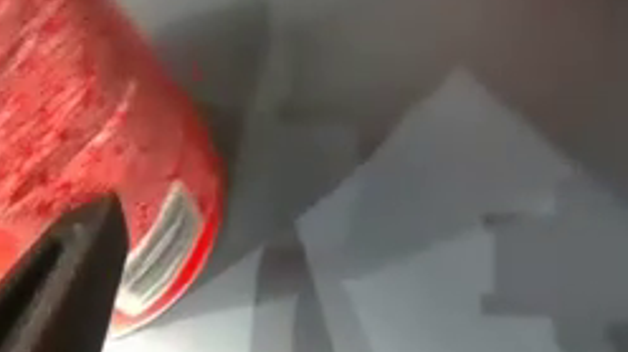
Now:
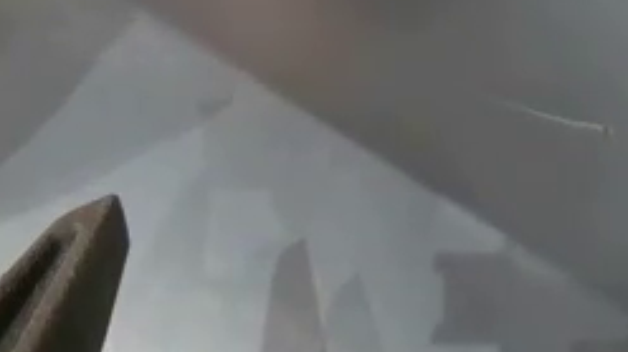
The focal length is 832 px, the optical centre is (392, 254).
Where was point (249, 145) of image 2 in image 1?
[566, 242]
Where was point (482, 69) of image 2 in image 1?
out of view
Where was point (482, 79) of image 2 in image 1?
out of view
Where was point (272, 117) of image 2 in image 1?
[595, 211]
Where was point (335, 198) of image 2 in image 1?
out of view
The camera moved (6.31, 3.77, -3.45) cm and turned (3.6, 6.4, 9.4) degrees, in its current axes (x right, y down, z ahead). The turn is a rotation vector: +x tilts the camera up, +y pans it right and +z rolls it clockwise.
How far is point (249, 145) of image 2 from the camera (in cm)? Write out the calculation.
Same point in image 1: (566, 242)
Lens distortion: small
Without the rotation = (566, 242) rotated by (-3.6, -6.4, -9.4) degrees = (471, 274)
Parallax in x = 471 - 249 = 222 px
Pixels from centre = 471 - 392 = 79 px
Depth = (focal length * move right - pixels from centre * move ahead) / parallax = (832 * 6.31 - 79 * (-3.45)) / 222 = (5249.92 - (-272.55)) / 222 = 5522.47 / 222 = 24.9 cm
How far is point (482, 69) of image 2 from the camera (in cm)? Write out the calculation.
Same point in image 1: out of view, so can't triangulate
Depth ~ 26.3 cm
